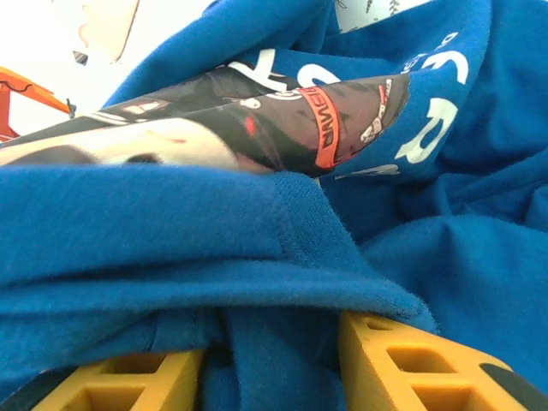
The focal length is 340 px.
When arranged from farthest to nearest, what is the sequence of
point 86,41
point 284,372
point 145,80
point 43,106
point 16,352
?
1. point 43,106
2. point 86,41
3. point 145,80
4. point 284,372
5. point 16,352

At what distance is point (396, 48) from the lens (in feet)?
0.628

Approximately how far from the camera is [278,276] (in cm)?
6.9

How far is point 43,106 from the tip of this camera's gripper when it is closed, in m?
0.672

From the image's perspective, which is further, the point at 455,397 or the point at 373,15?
the point at 373,15

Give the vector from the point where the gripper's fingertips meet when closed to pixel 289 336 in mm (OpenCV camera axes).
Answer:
(3, -3, -13)

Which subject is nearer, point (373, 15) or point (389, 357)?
point (389, 357)

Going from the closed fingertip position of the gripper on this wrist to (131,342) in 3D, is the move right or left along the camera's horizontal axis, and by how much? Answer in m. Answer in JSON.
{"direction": "left", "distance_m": 0.029}

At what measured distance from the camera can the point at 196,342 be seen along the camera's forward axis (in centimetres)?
7.2

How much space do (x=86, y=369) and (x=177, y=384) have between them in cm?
1.8

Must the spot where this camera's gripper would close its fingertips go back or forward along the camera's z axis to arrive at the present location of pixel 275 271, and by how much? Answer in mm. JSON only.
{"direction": "back", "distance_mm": 23}

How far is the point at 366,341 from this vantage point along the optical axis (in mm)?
73

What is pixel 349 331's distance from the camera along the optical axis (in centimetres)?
8.1

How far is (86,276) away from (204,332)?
2.6cm

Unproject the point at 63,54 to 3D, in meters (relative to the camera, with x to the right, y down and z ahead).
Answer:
(-0.376, -0.268, 0.595)

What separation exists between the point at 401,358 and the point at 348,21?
241mm

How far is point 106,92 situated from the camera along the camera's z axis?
0.491 meters

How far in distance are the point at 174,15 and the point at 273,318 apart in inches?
16.79

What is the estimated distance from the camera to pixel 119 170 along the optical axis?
0.063 metres

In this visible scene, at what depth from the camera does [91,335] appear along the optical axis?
0.061m

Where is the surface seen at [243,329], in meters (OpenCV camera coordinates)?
(-0.007, 0.027, 0.072)

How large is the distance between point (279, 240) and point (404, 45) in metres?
0.168

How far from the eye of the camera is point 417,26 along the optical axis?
18.8cm

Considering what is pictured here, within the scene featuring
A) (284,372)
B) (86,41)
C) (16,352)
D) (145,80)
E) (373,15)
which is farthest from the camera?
(86,41)

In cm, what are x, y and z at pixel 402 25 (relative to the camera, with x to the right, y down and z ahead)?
(7.3, -10.4, 19.3)

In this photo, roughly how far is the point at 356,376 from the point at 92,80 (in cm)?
60.0

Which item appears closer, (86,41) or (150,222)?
(150,222)
